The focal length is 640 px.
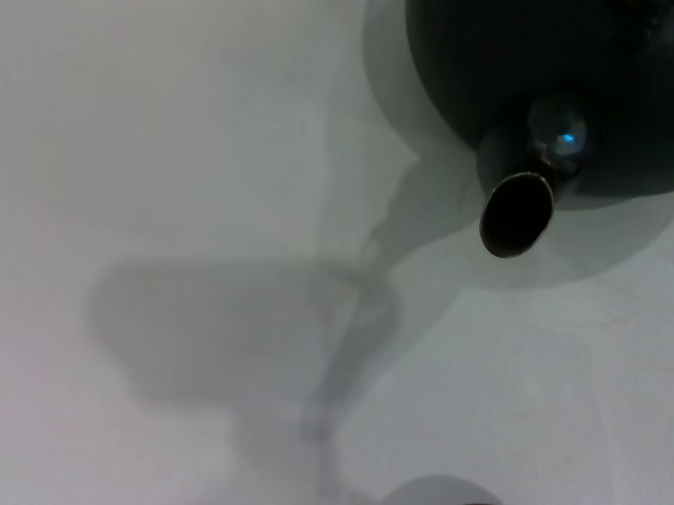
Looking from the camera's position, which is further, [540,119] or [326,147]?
[326,147]

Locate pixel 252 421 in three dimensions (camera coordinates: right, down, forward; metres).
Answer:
(-0.025, 0.053, 0.206)

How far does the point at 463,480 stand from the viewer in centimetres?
19.7

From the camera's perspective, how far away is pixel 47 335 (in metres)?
0.217

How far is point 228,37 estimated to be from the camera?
0.248 m

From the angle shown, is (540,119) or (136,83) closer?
(540,119)

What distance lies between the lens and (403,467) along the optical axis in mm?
199

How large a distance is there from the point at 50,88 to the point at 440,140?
14.8cm

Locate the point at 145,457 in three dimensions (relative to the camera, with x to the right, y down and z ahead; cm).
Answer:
(-5.8, 6.4, 20.5)

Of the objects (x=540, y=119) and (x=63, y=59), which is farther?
(x=63, y=59)

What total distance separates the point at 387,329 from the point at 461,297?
2.7 cm

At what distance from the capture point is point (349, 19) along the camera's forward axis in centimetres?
24.7

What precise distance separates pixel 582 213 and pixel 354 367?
9.4 centimetres

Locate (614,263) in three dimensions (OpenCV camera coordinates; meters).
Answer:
(0.094, 0.003, 0.214)

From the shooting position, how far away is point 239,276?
0.719 ft

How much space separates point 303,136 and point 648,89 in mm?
118

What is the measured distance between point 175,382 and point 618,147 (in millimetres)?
149

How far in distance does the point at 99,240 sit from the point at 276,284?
0.065 metres

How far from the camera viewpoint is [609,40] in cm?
14.7

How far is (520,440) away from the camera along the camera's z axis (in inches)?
7.85

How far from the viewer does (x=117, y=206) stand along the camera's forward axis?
0.751 feet
